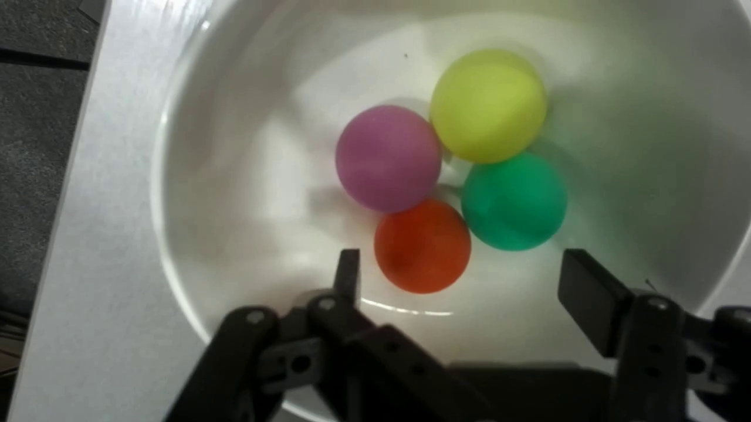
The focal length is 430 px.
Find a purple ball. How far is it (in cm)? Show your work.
Pixel: (389, 145)
Endpoints: (388, 105), (388, 212)
Apparent span = 212 - 105 = 107 px
Actual span ≈ 4.3 cm
Depth = focal length * actual span / apparent span = 430 * 4.3 / 107 = 17.3 cm
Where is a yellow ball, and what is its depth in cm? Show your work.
Pixel: (489, 106)
Endpoints: (436, 132), (541, 79)
Apparent span = sqrt((541 - 436)^2 + (132 - 79)^2) = 118 px
Actual span ≈ 4.2 cm
Depth = focal length * actual span / apparent span = 430 * 4.2 / 118 = 15.3 cm
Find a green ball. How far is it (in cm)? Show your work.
Pixel: (514, 200)
Endpoints: (464, 216), (566, 191)
Apparent span = sqrt((566 - 464)^2 + (216 - 191)^2) = 105 px
Actual span ≈ 4.0 cm
Depth = focal length * actual span / apparent span = 430 * 4.0 / 105 = 16.4 cm
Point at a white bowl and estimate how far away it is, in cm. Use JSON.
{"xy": [295, 62], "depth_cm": 14.3}
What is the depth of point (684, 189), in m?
0.15
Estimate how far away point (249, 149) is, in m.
0.16
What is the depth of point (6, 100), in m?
0.92
